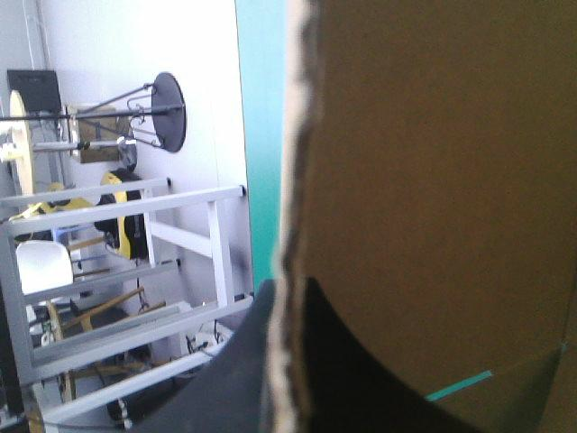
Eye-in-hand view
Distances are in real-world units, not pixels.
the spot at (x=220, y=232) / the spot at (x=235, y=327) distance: 24.0in
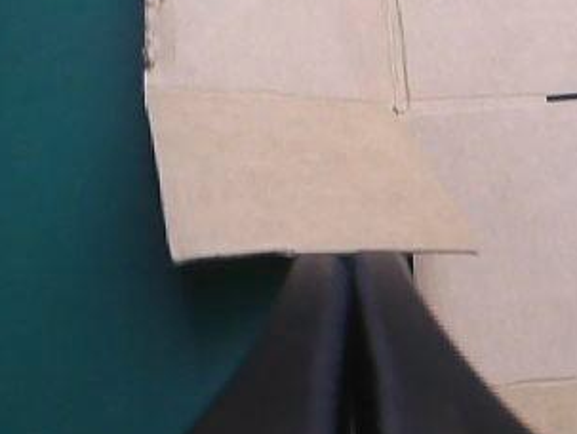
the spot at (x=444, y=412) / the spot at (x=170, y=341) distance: 10.4in
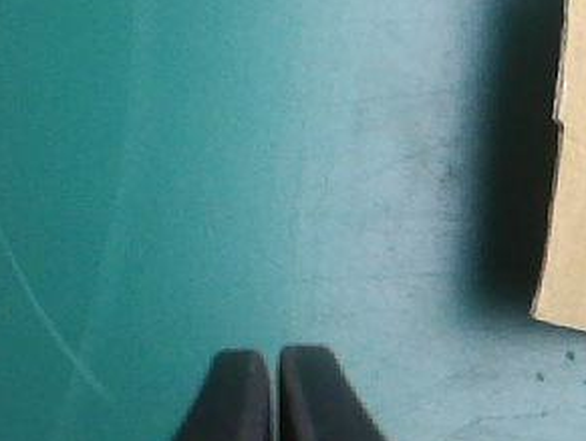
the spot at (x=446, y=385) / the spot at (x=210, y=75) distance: 5.7in
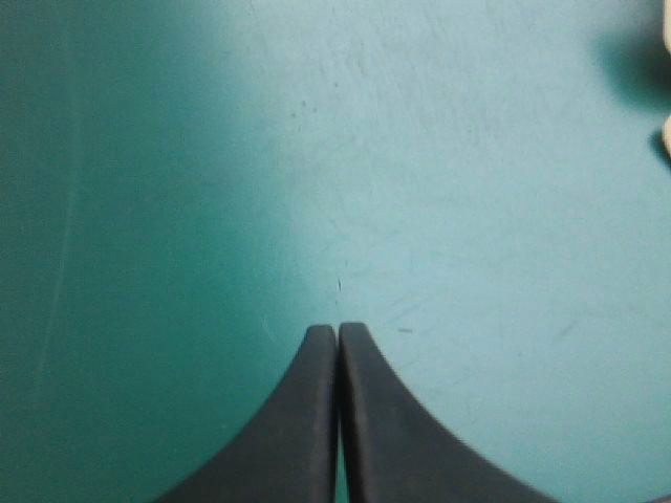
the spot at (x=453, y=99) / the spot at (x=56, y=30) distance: 12.6in
